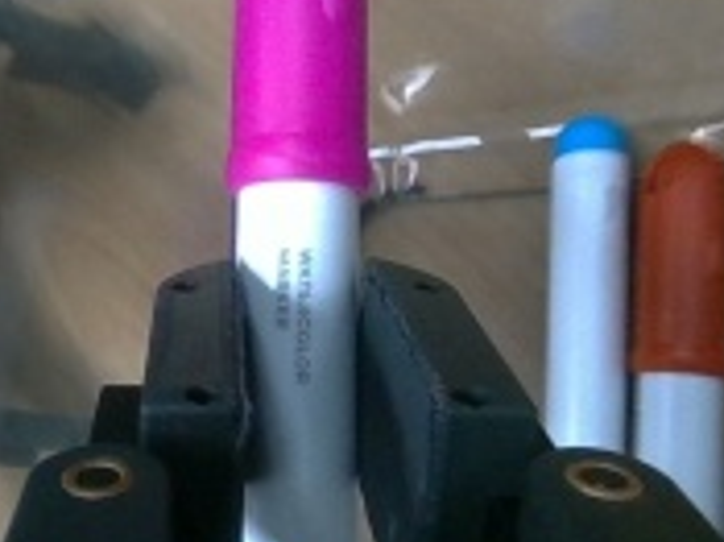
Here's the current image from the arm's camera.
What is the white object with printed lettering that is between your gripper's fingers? It is a watercolor marker.
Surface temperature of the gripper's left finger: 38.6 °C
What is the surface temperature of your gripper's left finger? The surface temperature of the left finger is 38.6 °C.
Find the real distance, not the image one, between the surface at column 204, row 138 and the pink-capped marker at column 295, row 142. Use centimeters. 15.6 cm
whats closer to the camera the pink-capped marker at column 295, row 142 or the surface at column 461, row 188 the pink-capped marker at column 295, row 142
What distance separates the surface at column 572, row 171 from the camera? Use centimeters. 19.7 cm
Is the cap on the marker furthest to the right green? No.
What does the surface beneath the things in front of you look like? It is a brownish, wood-like surface.
